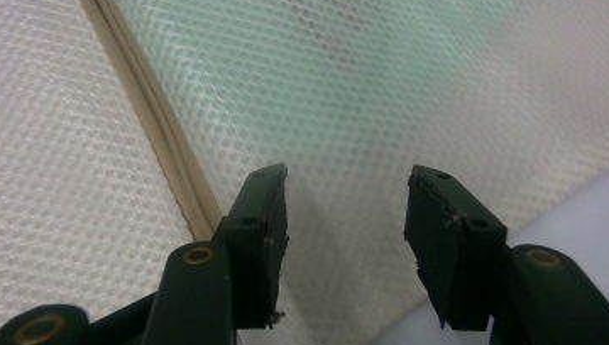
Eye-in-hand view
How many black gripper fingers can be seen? Two
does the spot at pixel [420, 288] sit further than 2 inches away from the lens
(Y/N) Y.
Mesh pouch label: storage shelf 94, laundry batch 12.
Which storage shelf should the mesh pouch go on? The mesh pouch should go on storage shelf 94.
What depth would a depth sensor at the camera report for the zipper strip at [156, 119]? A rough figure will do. Approx. 6 inches.
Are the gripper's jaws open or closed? Open
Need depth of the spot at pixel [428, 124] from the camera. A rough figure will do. Approx. 6 inches.
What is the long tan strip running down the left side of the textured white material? A zipper
